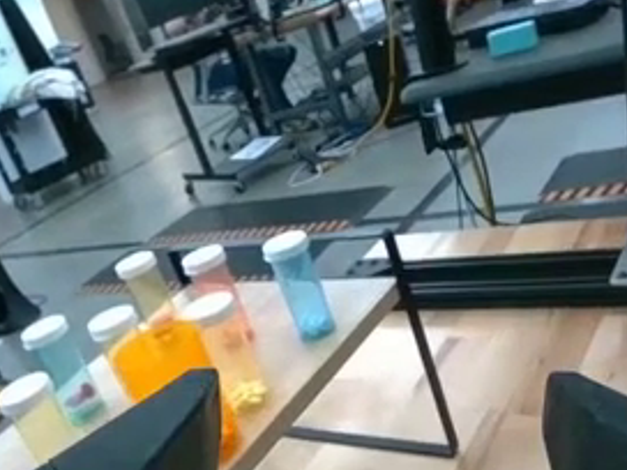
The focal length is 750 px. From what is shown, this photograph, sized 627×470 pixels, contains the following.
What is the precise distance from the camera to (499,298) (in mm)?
692

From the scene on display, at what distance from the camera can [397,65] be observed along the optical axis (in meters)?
4.515

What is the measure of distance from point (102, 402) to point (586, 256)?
45.2 centimetres

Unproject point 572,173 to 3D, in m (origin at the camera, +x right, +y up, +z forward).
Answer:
(1.051, 0.246, 3.035)

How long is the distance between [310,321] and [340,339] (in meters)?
0.022

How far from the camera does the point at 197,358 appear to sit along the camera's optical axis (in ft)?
1.156

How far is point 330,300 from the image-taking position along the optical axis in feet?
1.571

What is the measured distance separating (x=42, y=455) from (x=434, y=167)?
3.448 metres

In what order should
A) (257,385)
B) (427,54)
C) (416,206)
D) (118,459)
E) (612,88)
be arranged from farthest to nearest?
(416,206)
(427,54)
(612,88)
(257,385)
(118,459)

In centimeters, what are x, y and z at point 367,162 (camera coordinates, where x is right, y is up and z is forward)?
(29.3, 39.1, 408.3)

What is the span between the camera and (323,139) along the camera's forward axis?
4570 mm

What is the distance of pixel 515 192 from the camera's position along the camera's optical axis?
3067mm

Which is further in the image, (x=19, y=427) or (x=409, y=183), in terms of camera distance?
(x=409, y=183)

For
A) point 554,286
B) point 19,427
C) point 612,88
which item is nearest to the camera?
point 19,427

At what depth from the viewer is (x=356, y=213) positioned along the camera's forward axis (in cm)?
344.3

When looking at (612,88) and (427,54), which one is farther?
(427,54)

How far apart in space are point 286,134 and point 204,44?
0.752 meters

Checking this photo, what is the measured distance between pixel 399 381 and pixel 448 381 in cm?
4.4

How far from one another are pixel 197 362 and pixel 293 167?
4128 mm

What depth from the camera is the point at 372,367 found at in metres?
0.673

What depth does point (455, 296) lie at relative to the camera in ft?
2.356

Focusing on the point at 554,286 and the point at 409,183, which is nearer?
the point at 554,286

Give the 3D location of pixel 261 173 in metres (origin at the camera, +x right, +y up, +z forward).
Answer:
(-0.312, 0.363, 4.524)
